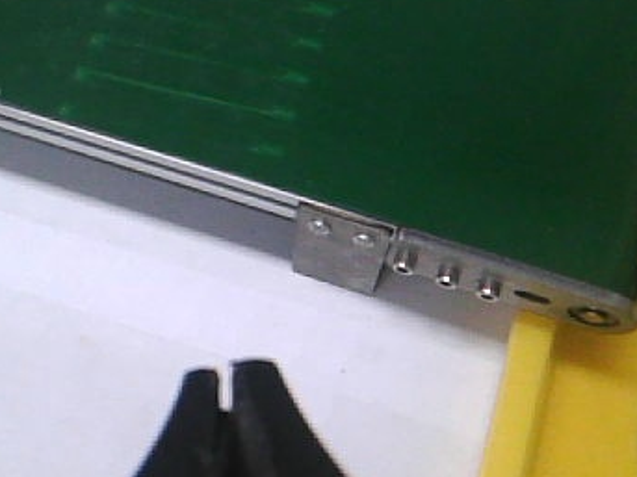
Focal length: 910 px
Relative to the camera, the spot at column 459, row 229 sits at a depth of 12.0 inches.
From where the picture was taken, the spot at column 509, row 357 is about 13.2 inches away.
Measured from the camera, the spot at column 364, row 314 is 14.5 inches away.
The spot at column 286, row 108 has a depth from the camera of 12.5 inches.
